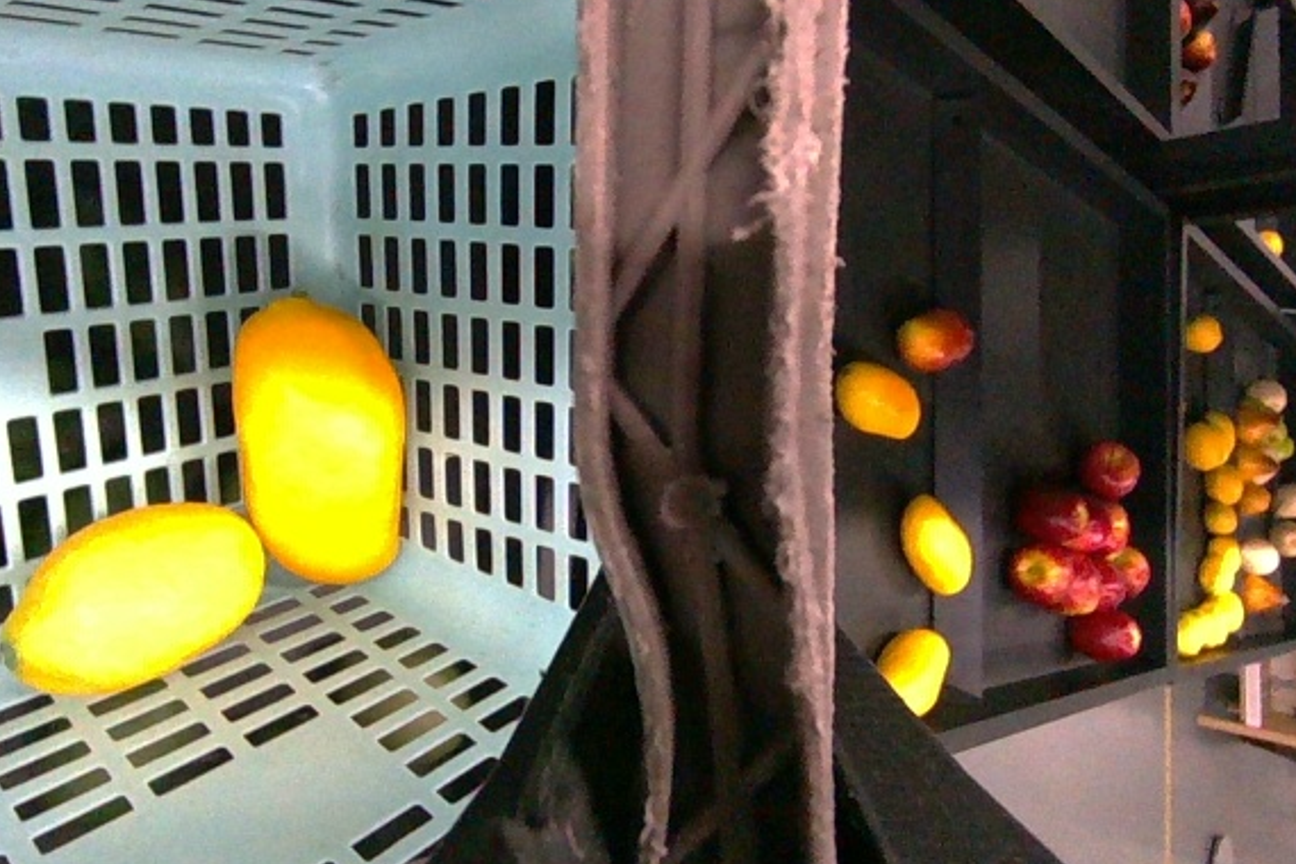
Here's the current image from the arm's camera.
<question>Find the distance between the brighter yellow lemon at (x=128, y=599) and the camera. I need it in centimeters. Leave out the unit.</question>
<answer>27.5</answer>
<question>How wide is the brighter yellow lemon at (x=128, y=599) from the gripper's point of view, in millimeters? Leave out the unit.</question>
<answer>53</answer>
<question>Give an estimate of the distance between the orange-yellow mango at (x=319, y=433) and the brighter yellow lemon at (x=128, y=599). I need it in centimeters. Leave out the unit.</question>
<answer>7.6</answer>
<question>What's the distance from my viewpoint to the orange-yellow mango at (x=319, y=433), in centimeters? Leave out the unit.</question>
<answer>30.4</answer>
